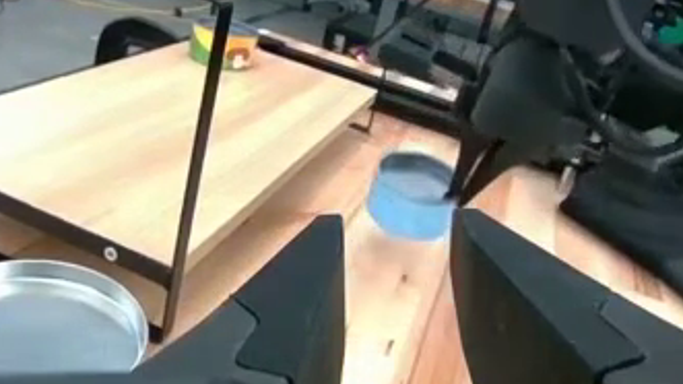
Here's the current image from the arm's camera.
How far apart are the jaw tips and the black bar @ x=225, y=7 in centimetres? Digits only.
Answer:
19.7
